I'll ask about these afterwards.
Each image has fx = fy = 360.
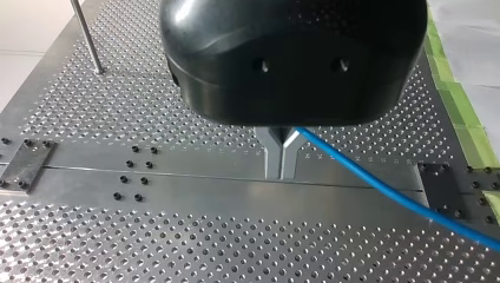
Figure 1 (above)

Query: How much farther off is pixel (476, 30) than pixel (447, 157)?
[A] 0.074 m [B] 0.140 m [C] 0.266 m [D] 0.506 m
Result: [C]
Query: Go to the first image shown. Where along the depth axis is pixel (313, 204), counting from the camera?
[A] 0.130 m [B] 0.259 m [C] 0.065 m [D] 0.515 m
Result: [D]
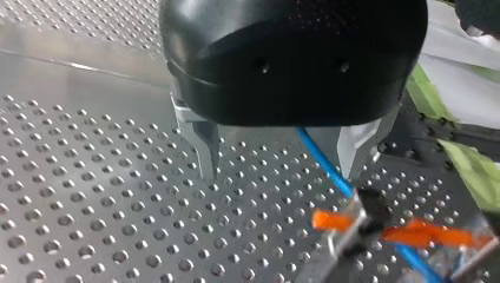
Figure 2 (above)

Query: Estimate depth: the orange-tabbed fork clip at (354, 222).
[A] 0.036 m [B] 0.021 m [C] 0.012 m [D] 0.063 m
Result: [D]
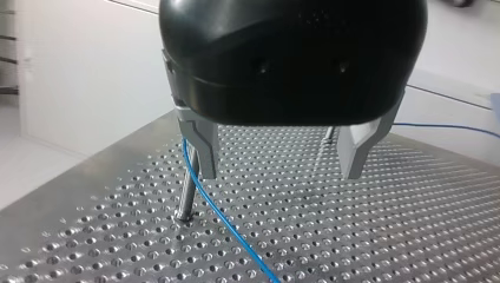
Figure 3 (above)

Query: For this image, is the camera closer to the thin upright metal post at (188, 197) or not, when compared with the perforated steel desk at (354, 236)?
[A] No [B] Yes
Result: [B]
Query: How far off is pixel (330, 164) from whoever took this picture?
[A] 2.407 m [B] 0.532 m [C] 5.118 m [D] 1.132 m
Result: [B]
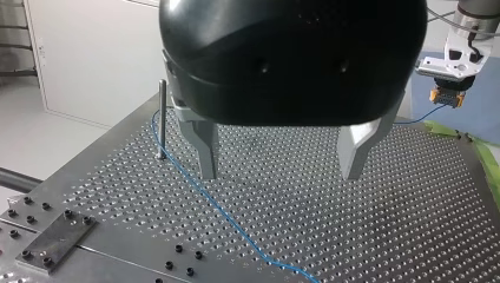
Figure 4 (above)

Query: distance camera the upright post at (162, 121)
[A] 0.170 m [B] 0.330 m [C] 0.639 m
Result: [C]
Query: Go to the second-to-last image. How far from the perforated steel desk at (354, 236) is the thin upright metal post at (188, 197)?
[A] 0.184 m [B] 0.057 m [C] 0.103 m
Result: [A]
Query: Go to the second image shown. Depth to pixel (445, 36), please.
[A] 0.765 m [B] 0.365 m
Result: [A]
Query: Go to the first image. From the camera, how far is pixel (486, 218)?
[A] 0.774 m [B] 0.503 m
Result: [B]
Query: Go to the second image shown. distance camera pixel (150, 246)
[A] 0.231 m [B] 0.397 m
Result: [A]
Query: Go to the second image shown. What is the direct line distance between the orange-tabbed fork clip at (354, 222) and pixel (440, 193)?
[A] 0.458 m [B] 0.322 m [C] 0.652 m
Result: [B]
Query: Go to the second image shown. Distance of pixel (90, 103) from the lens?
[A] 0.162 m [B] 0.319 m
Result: [B]
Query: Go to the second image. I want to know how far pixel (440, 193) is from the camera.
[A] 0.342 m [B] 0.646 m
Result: [A]
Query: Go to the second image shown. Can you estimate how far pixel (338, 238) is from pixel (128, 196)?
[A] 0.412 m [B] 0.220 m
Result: [B]
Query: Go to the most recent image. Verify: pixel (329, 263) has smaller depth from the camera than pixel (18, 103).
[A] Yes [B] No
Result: [A]
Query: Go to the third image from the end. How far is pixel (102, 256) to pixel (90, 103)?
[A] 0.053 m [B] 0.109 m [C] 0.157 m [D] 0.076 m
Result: [C]
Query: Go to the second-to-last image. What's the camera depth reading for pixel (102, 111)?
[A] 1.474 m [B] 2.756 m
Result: [A]
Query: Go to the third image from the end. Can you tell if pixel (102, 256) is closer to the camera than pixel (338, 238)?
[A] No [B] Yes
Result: [A]
